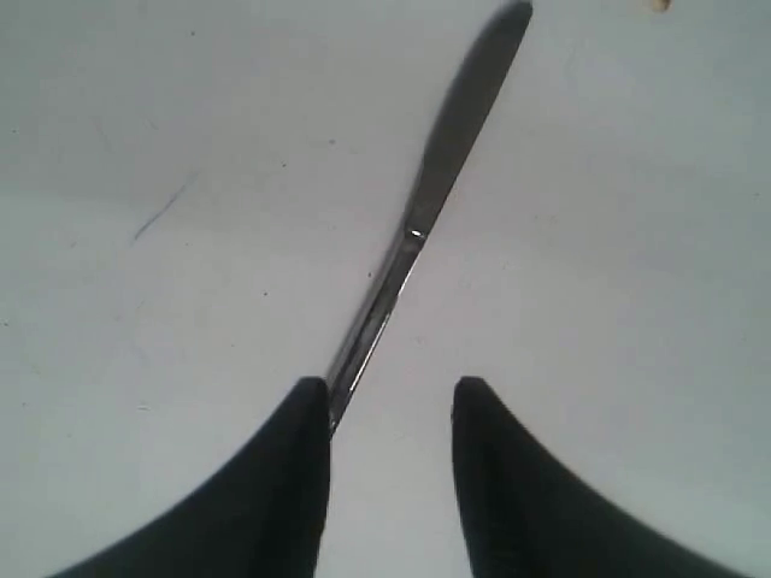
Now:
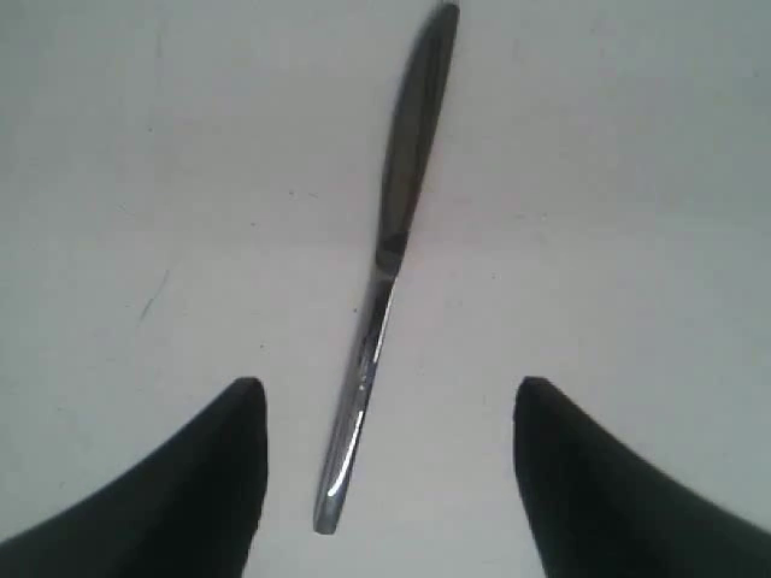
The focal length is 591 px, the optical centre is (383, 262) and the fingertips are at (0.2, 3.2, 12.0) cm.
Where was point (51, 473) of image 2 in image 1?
out of view
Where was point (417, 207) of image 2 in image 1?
[452, 189]
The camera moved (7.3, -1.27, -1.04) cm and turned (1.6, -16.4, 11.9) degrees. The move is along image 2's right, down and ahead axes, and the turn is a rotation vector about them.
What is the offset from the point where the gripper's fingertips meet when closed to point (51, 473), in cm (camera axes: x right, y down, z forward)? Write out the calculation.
Match in image 1: out of view, so can't triangulate
Depth ≈ 24.4 cm
Right of the camera ≈ -13.5 cm
Down from the camera ≈ 8.6 cm
Offset = (right, down, depth) - fingertips = (-13.5, 8.6, 24.4) - (0.2, 3.2, 12.0) = (-13.7, 5.4, 12.4) cm
Is that point where the fingertips would close? no
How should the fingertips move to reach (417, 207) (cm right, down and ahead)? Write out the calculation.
Match in image 1: (452, 189)
Lens distortion: small
With the camera's turn undone = (452, 189) rotated by (-1.6, 16.4, -11.9) degrees = (616, 169)
Disparity in x = 616 - 417 = 199 px
Pixels from centre = 616 - 383 = 233 px
Depth = (focal length * move right - pixels from centre * move ahead) / disparity = (591 * 7.3 - 233 * (-1.04)) / 199 = (4314.3 - (-242.32)) / 199 = 4556.62 / 199 = 22.9 cm
Right of the camera = (x - centre x) * depth / focal length = (417 - 383) * 22.9 / 591 = 1.3 cm
Down from the camera = (y - centre y) * depth / focal length = (207 - 262) * 22.9 / 591 = -2.1 cm
Offset = (right, down, depth) - fingertips = (1.3, -2.1, 22.9) - (0.2, 3.2, 12.0) = (1.1, -5.3, 10.9) cm
Is that point where the fingertips would close? no
